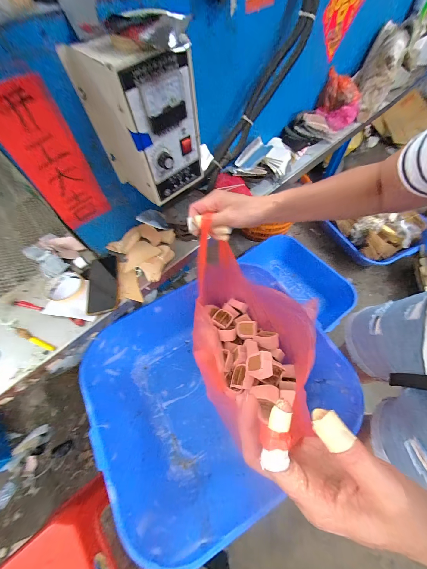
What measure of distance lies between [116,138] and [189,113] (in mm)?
139

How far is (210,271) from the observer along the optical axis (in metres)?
0.674

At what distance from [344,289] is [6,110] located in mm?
1413

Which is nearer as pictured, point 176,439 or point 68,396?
point 176,439

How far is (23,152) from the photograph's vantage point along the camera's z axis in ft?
1.121

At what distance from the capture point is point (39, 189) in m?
0.392

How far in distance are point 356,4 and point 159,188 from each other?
2.795 feet

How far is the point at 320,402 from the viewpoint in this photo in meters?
0.574

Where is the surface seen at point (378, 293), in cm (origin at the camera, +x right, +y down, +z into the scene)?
(100.7, 5.6, 129.2)

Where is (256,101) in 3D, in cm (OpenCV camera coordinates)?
(10.9, -46.7, 54.0)

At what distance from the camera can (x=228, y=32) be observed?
446mm

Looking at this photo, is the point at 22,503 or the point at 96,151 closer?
the point at 96,151

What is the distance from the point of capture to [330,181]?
1.095 ft

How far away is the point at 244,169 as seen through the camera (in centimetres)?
67.8

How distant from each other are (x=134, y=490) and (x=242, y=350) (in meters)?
0.381

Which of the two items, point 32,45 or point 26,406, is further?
point 26,406

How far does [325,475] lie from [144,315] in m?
0.550

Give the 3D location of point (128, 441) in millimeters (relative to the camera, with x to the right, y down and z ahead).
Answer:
(-209, 385, 520)

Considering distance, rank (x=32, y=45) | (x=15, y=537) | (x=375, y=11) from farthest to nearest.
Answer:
(x=15, y=537) → (x=375, y=11) → (x=32, y=45)

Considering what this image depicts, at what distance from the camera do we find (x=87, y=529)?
1.701ft

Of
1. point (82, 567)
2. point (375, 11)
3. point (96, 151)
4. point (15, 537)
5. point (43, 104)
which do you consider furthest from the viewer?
point (15, 537)

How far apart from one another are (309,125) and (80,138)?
2.612ft

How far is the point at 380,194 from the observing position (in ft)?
1.032
